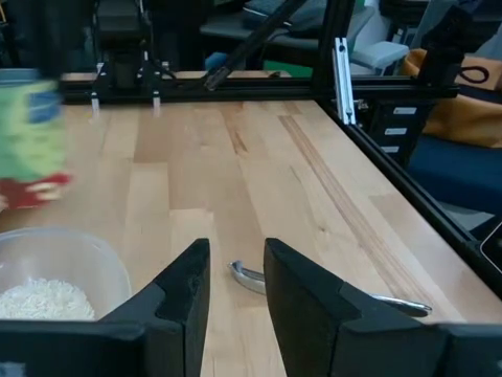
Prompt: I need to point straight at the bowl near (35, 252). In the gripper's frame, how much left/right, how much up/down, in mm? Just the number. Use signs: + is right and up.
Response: (-148, -84)

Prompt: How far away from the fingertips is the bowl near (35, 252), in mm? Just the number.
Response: 222

